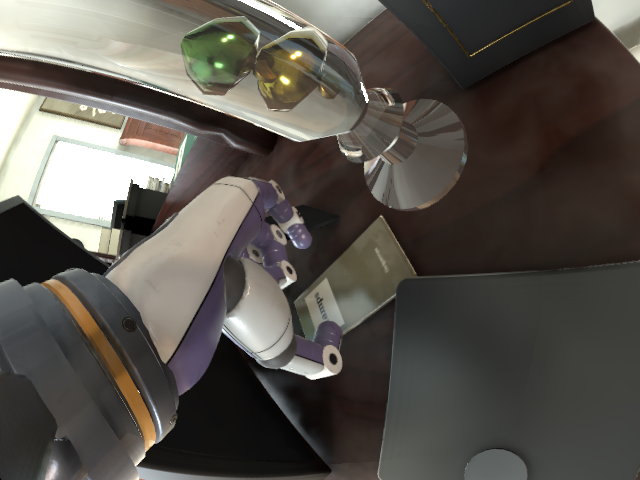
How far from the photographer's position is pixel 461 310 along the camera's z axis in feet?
0.385

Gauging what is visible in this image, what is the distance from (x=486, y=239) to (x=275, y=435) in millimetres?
217

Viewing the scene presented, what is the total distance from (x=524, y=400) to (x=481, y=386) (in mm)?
22

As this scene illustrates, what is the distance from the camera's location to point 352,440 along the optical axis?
0.185 m

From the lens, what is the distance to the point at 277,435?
0.653ft

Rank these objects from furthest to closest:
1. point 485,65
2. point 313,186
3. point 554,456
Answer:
point 313,186 > point 485,65 > point 554,456

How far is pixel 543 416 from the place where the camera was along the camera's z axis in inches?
2.95

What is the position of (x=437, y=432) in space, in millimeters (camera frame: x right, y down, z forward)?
(58, 95, 110)

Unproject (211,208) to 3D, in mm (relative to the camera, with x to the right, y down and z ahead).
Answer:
(-42, -12, 104)

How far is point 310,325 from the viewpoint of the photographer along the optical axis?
9.46 inches

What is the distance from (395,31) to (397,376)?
291 mm

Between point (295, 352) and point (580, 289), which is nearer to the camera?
point (580, 289)

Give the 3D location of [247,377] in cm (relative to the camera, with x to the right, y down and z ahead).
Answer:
(-7.9, 15.0, 27.9)

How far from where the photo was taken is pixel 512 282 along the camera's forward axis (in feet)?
0.331

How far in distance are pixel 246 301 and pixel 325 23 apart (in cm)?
33.2

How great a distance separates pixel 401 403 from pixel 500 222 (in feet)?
0.369

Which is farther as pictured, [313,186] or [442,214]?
[313,186]

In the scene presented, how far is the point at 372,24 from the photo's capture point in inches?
9.78

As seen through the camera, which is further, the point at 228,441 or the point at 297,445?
the point at 297,445

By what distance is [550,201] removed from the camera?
0.115 m

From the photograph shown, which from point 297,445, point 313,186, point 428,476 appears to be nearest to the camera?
point 428,476

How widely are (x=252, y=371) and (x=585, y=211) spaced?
13.58 inches

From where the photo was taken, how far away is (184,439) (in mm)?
125
